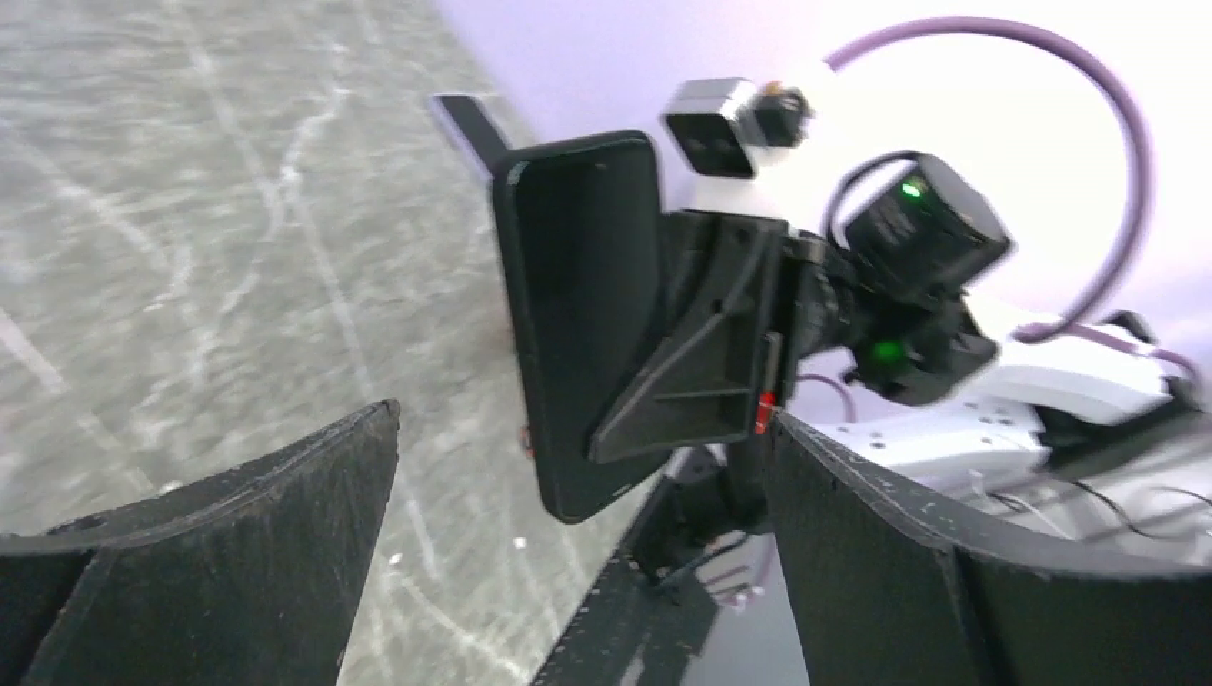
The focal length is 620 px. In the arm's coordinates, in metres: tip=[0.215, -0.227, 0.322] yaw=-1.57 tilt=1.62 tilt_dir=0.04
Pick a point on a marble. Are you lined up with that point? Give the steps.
Marble: at (250, 282)
Going straight down, the gripper lands at: (219, 678)
Gap right in the picture: about -0.083 m, after correcting for the viewing angle (in raw pixels, the point is right of the landing spot)
Gap up in the picture: about 0.246 m
Picture right, in the arm's axes = (cos(yaw), sin(yaw)) = (cos(-1.57), sin(-1.57)) = (0.001, -1.000)
Picture up, in the arm's axes = (-sin(yaw), cos(yaw)) = (1.000, 0.001)
Move = gap right * picture right + gap up * picture up = -0.083 * (0.001, -1.000) + 0.246 * (1.000, 0.001) = (0.246, 0.083) m
Goal = tip + move = (0.215, -0.227) + (0.246, 0.083) = (0.461, -0.144) m
Distance to move = sqrt(0.246^2 + 0.083^2) = 0.260 m
Lined up (within 0.02 m)? 0.260 >= 0.02, so no
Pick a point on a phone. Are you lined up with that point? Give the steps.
Phone: at (573, 186)
Going straight down, the gripper lands at: (219, 678)
Gap right in the picture: about -0.007 m, after correcting for the viewing angle (in raw pixels, the point is right of the landing spot)
Gap up in the picture: about 0.095 m
Picture right, in the arm's axes = (cos(yaw), sin(yaw)) = (cos(-1.57), sin(-1.57)) = (0.001, -1.000)
Picture up, in the arm's axes = (-sin(yaw), cos(yaw)) = (1.000, 0.001)
Move = gap right * picture right + gap up * picture up = -0.007 * (0.001, -1.000) + 0.095 * (1.000, 0.001) = (0.095, 0.007) m
Goal = tip + move = (0.215, -0.227) + (0.095, 0.007) = (0.310, -0.220) m
Distance to move = sqrt(0.095^2 + 0.007^2) = 0.095 m
Lined up (within 0.02 m)? 0.095 >= 0.02, so no
